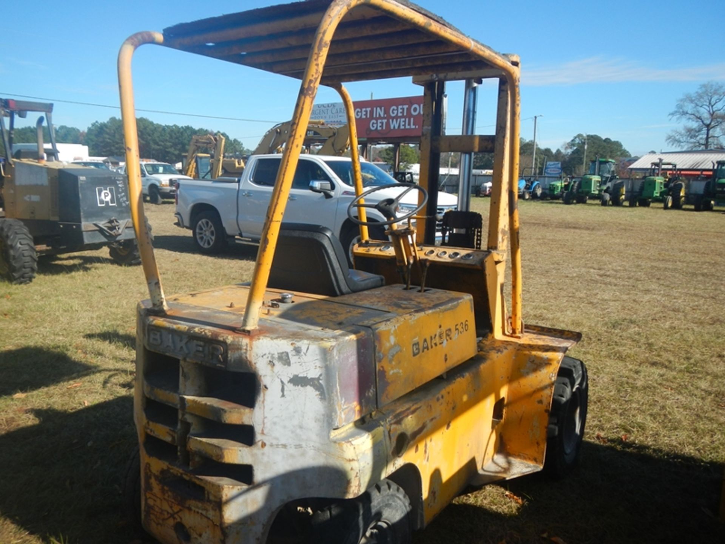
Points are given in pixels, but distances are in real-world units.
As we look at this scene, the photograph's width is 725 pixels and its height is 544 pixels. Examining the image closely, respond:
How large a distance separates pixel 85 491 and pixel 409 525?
1.97m

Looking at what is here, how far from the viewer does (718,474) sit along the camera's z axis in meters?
3.77

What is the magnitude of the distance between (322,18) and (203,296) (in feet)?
4.89

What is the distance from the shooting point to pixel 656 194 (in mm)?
32062

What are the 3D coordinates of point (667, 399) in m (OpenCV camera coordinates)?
(2.52, 1.05, 4.82)

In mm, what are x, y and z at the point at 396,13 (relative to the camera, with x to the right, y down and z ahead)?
(131, -994, 2246)

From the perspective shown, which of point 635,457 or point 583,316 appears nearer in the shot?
point 635,457

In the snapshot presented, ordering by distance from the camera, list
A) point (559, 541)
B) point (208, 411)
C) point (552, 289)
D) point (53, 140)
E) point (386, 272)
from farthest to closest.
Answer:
point (53, 140), point (552, 289), point (386, 272), point (559, 541), point (208, 411)

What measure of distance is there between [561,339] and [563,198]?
110 feet

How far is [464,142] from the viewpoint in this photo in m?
3.80

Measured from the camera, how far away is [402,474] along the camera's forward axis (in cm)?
268

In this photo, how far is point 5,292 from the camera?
7.96 meters

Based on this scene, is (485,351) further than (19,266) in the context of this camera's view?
No

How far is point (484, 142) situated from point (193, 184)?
9611mm

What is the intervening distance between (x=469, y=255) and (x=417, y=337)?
1006 mm

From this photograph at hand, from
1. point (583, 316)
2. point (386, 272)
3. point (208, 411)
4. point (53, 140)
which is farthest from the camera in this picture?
point (53, 140)

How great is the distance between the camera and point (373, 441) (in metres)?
2.28

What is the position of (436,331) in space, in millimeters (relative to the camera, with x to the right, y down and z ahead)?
(353, 286, 2795)

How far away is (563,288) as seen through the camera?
29.7ft

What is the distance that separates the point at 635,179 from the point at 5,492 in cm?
3664

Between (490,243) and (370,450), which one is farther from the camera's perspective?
(490,243)

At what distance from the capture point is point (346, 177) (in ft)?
34.2

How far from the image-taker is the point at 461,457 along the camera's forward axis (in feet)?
9.82
